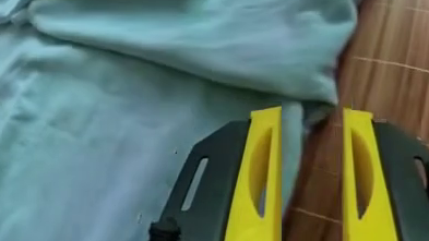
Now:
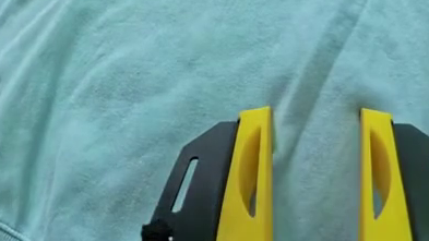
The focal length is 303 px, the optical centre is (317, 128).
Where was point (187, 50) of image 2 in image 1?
[54, 228]
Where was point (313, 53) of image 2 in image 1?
out of view
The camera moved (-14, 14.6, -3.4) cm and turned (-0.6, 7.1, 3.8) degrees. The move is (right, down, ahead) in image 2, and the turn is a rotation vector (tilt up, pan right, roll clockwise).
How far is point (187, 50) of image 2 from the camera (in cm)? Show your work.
Match in image 1: (54, 228)
Lens distortion: too large to triangulate
Depth ≈ 19.0 cm
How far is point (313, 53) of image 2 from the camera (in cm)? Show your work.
Match in image 1: out of view, so can't triangulate
Depth ≈ 18.6 cm
